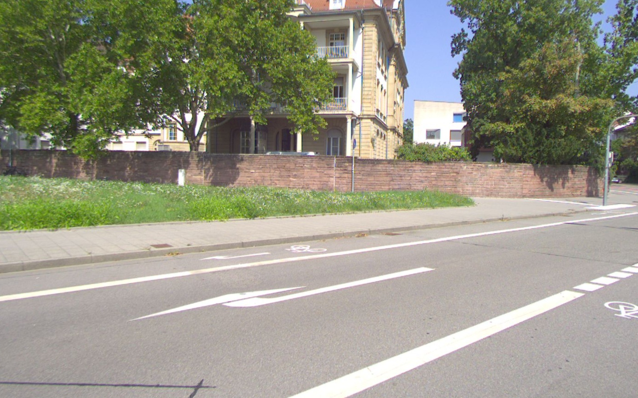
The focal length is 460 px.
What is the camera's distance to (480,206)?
20.0 m

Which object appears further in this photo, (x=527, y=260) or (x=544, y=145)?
(x=544, y=145)

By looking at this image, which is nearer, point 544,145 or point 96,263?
point 96,263

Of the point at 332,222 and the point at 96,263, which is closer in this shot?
the point at 96,263

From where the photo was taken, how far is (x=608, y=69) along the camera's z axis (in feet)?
107

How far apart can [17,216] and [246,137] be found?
32.3 metres

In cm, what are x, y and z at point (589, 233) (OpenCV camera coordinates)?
(743, 92, 1267)

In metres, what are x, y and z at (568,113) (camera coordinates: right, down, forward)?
(16.56, -5.52, 30.32)

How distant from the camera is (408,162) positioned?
2917 cm

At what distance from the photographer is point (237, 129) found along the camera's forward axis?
1763 inches

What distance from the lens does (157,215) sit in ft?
38.7

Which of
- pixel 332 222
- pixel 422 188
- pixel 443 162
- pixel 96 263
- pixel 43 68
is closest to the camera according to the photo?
pixel 96 263

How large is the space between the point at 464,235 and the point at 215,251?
21.3ft

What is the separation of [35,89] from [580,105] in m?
37.2

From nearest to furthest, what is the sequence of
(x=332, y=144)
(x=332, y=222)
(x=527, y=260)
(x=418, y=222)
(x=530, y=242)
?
(x=527, y=260) < (x=530, y=242) < (x=332, y=222) < (x=418, y=222) < (x=332, y=144)

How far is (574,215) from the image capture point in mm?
19205

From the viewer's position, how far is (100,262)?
764 centimetres

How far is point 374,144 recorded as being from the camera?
41.6m

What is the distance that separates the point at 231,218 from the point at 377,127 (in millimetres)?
32060

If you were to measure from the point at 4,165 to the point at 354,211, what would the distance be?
35768mm

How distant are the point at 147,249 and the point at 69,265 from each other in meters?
1.39

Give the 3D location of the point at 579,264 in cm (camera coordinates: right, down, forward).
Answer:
(460, 110, 816)

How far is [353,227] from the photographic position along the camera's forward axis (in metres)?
12.3
